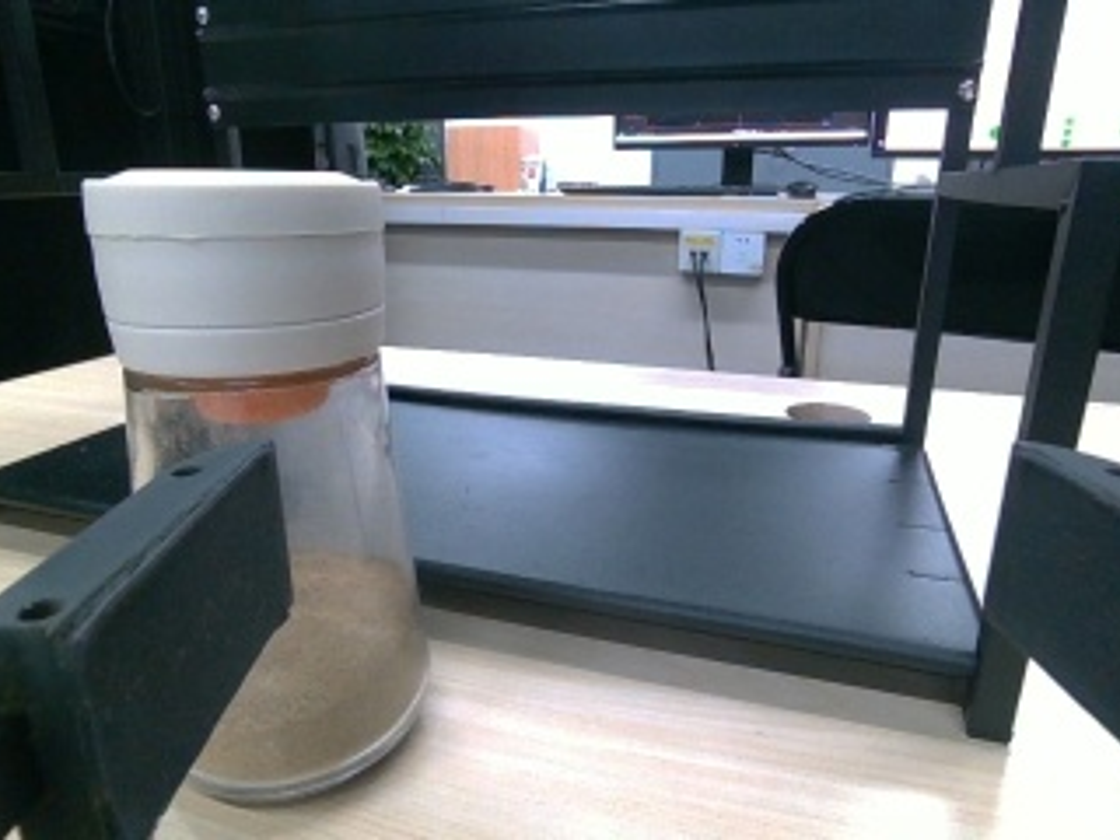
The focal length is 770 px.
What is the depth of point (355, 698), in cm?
20.4
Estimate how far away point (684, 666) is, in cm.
27.3
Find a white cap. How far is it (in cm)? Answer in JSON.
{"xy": [239, 260], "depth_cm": 16.2}
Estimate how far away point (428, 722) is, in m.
0.243
